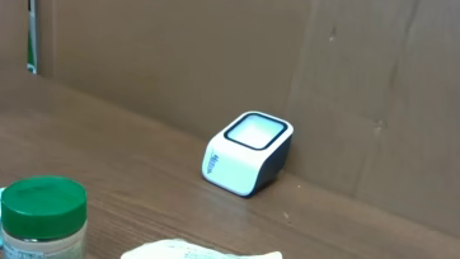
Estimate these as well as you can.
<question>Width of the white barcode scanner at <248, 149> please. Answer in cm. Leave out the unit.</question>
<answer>10.8</answer>
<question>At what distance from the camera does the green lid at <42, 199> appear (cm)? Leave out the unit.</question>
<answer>32.8</answer>
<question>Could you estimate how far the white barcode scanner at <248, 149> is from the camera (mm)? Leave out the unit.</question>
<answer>572</answer>
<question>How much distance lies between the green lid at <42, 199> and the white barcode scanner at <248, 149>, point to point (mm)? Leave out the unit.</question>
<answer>309</answer>
